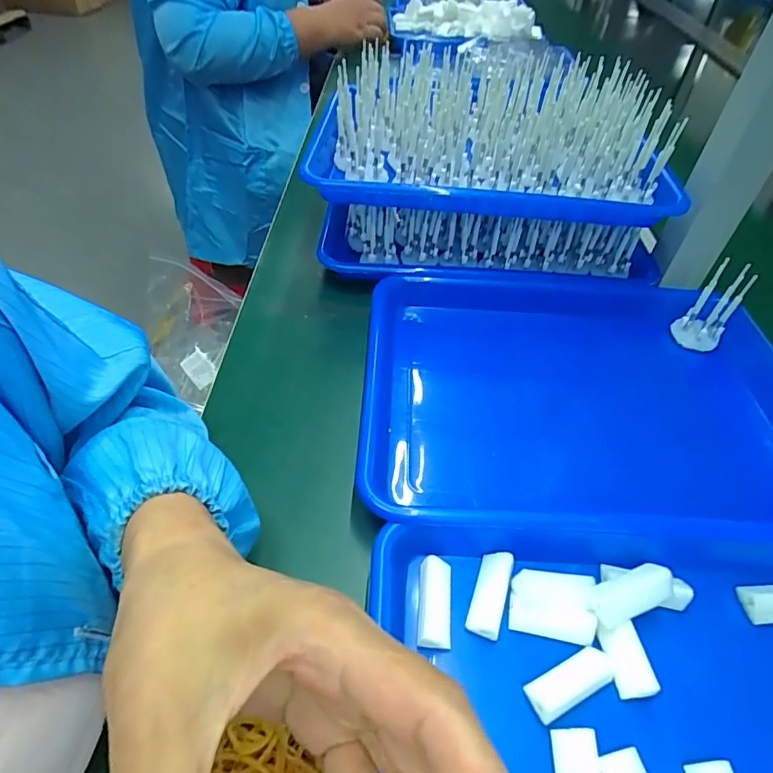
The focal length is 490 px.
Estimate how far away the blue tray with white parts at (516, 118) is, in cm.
45.5
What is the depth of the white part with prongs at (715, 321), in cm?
42.1
